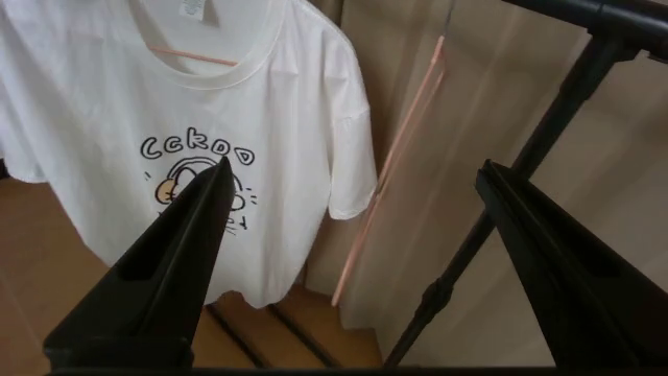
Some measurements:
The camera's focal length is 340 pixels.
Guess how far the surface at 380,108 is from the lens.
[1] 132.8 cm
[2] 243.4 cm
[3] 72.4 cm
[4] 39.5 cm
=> [3]
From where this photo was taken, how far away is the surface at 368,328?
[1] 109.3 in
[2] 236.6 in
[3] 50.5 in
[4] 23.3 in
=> [3]
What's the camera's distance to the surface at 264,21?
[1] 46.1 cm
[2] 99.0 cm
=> [1]
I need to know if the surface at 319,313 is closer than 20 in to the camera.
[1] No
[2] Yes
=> [1]
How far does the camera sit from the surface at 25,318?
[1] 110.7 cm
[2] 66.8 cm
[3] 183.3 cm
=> [1]
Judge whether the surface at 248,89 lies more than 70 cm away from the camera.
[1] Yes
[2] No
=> [2]
